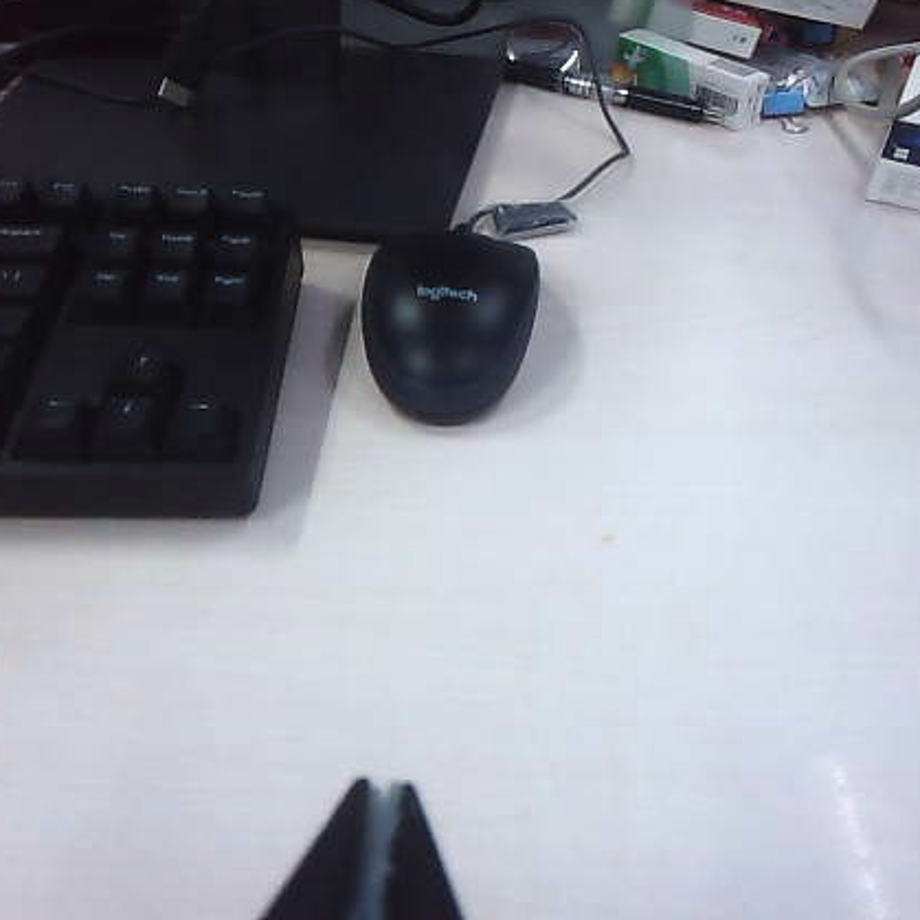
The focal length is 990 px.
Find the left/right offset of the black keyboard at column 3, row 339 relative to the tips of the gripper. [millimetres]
Left 134 mm
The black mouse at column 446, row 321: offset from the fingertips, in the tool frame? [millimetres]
Left 4 mm, down 57 mm, forward 232 mm
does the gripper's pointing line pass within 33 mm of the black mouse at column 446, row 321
No
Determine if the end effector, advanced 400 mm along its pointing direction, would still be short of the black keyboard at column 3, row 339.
No
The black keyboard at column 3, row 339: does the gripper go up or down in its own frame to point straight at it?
Down
